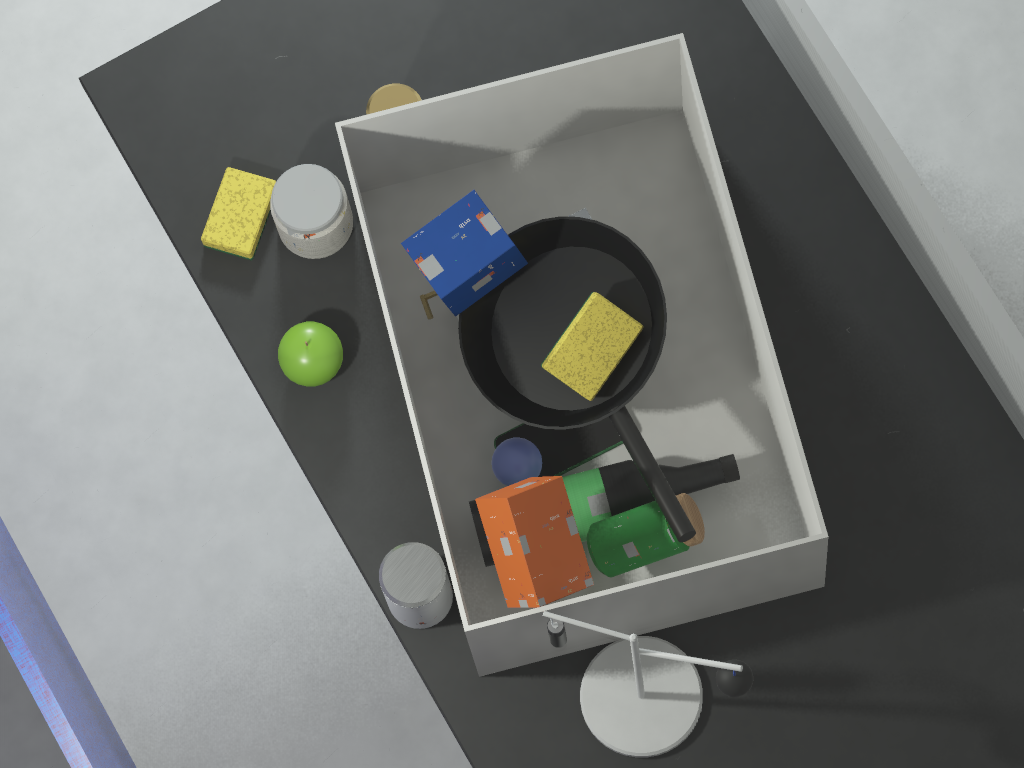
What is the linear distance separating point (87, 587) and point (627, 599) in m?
1.161

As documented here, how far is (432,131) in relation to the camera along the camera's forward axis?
4.192 metres

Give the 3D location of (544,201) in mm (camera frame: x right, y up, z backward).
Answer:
(38, 212, -4300)

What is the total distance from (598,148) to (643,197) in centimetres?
8.1

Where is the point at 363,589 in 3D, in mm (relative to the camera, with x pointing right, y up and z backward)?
(-196, -271, -4887)

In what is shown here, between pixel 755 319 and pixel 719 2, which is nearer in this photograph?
pixel 755 319

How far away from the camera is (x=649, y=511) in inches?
159.63

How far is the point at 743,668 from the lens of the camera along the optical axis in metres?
3.889

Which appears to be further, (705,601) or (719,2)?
(719,2)

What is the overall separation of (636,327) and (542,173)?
0.298 meters

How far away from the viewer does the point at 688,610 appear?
161.14 inches

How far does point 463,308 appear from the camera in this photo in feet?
13.528

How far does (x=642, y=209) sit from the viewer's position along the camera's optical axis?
4289 millimetres

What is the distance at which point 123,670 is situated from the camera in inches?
191.94

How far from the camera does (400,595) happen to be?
159.89 inches

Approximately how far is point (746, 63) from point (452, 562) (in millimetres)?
755
